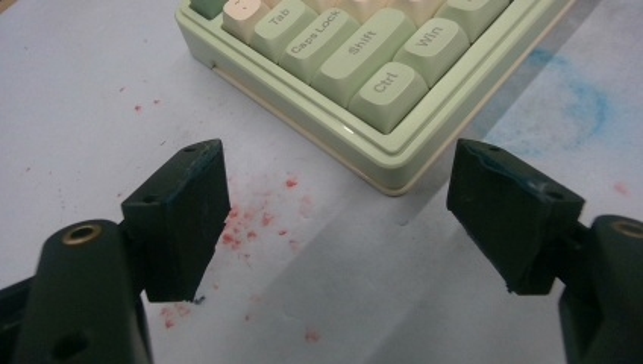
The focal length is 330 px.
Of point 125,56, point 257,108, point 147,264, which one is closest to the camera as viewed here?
point 147,264

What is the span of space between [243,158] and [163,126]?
5.6cm

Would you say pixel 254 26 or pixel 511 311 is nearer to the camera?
pixel 511 311

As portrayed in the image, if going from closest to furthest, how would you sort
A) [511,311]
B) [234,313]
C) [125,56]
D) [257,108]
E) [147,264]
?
[147,264], [511,311], [234,313], [257,108], [125,56]

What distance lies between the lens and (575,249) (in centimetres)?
7.0

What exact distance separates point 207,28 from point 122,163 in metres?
0.08

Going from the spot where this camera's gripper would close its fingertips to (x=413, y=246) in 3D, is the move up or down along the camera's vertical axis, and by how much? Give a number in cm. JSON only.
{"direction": "down", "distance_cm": 2.7}

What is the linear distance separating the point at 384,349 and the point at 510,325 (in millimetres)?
38

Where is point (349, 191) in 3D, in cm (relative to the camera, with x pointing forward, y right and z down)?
(12.7, 1.1, 0.4)

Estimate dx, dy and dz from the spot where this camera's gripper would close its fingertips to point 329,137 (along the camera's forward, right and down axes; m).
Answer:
(0.014, -0.002, -0.012)

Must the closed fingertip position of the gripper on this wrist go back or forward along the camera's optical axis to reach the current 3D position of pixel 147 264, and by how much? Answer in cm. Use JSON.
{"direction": "back", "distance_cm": 3.4}

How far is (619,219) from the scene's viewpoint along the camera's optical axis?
0.07 metres

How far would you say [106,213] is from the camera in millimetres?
155

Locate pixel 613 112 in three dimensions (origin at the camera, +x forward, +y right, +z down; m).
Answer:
(0.114, 0.101, -0.024)

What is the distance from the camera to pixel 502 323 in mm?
96

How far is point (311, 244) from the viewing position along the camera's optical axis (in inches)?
4.80

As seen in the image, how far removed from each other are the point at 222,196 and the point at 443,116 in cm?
7.6

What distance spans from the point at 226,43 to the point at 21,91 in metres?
0.18

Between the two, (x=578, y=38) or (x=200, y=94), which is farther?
(x=200, y=94)

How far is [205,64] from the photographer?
0.18 m

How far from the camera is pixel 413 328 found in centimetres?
10.2

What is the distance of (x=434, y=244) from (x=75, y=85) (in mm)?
234

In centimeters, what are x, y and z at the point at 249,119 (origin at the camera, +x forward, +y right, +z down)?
(15.7, -3.5, -3.0)

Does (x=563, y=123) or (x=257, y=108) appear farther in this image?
(x=257, y=108)

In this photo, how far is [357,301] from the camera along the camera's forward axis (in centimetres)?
10.9

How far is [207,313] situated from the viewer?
121 millimetres

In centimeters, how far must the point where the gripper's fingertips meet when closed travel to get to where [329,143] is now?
2.3
